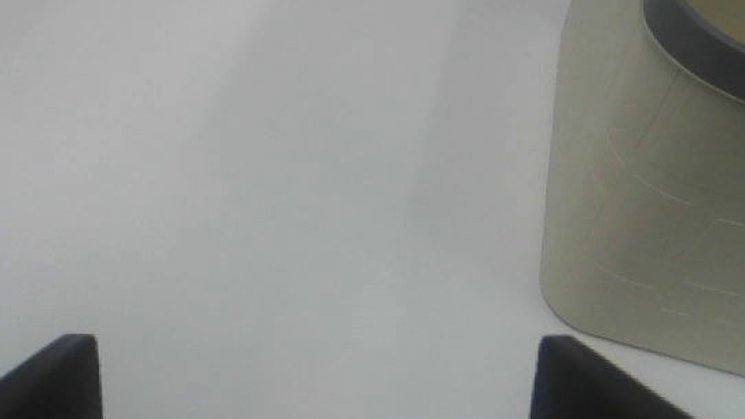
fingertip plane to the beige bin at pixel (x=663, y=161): 0.177 m
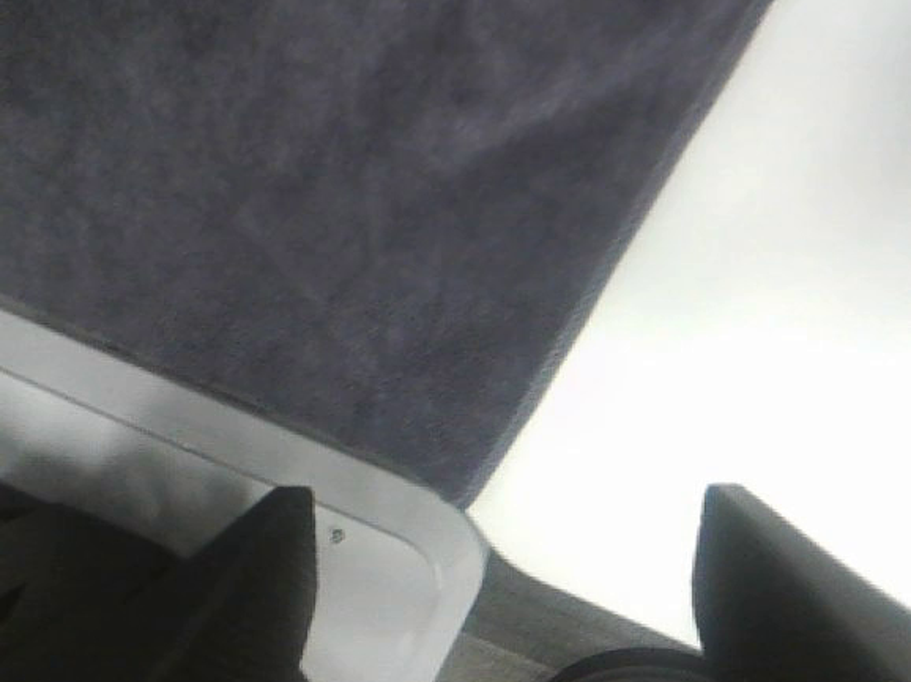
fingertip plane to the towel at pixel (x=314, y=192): 0.151 m
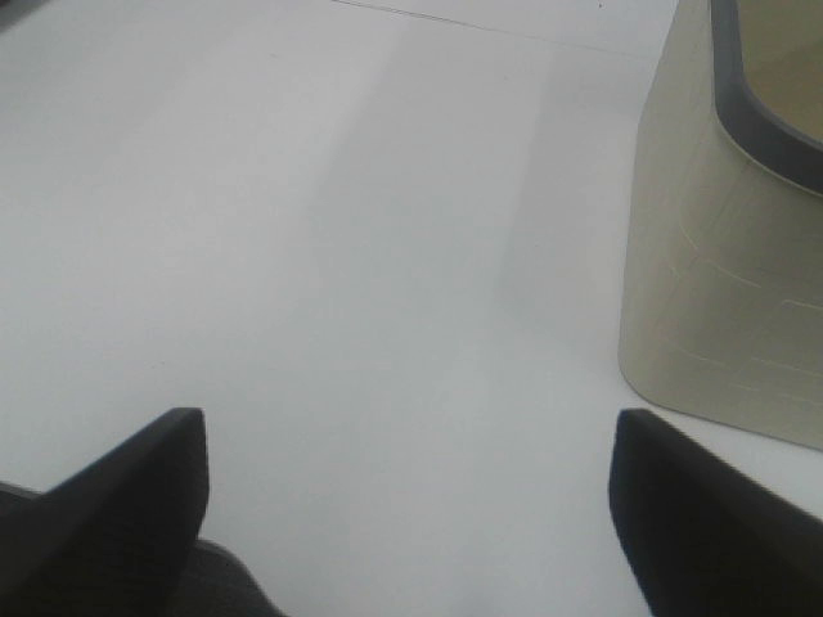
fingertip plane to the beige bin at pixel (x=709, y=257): 0.188 m
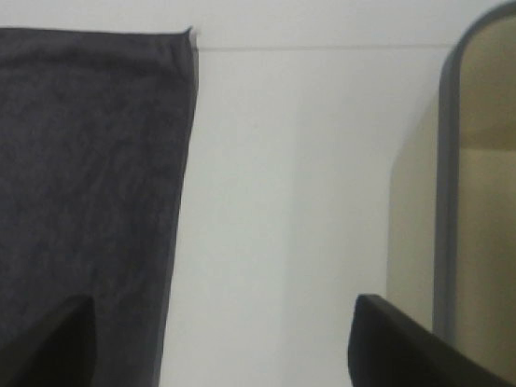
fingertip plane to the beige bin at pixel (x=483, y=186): 0.306 m
